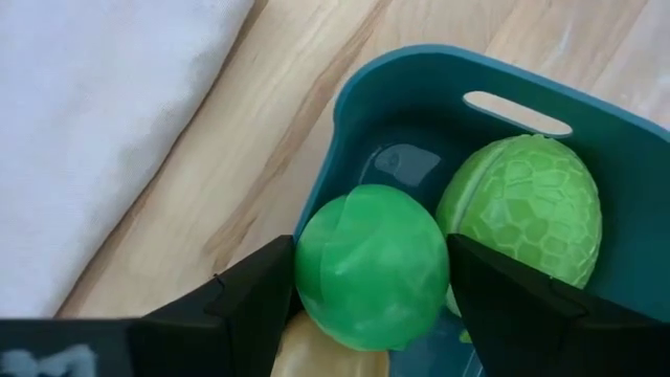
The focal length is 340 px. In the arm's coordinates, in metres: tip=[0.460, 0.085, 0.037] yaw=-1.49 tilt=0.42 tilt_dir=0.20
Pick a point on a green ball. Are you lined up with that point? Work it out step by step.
Green ball: at (371, 252)
Spot straight below the gripper: (368, 246)
Error right in the image ≈ -0.001 m
Error up in the image ≈ 0.002 m
Image right, in the arm's axes = (cos(yaw), sin(yaw)) = (cos(-1.49), sin(-1.49)) = (0.081, -0.997)
Image up, in the arm's axes = (-sin(yaw), cos(yaw)) = (0.997, 0.081)
Move = error right * image right + error up * image up = -0.001 * (0.081, -0.997) + 0.002 * (0.997, 0.081) = (0.002, 0.001) m
New position = tip + move = (0.460, 0.085) + (0.002, 0.001) = (0.462, 0.086) m
Distance to move = sqrt(0.002^2 + 0.001^2) = 0.002 m
Lined up (within 0.02 m)? 0.002 < 0.02, so yes
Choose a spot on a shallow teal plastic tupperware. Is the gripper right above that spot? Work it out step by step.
Shallow teal plastic tupperware: at (410, 130)
Spot straight below the gripper: (368, 246)
Error right in the image ≈ 0.018 m
Error up in the image ≈ 0.043 m
Image right, in the arm's axes = (cos(yaw), sin(yaw)) = (cos(-1.49), sin(-1.49)) = (0.081, -0.997)
Image up, in the arm's axes = (-sin(yaw), cos(yaw)) = (0.997, 0.081)
Move = error right * image right + error up * image up = 0.018 * (0.081, -0.997) + 0.043 * (0.997, 0.081) = (0.044, -0.014) m
New position = tip + move = (0.460, 0.085) + (0.044, -0.014) = (0.504, 0.071) m
Distance to move = sqrt(0.044^2 + (-0.014)^2) = 0.046 m
Lined up (within 0.02 m)? 0.046 >= 0.02, so no
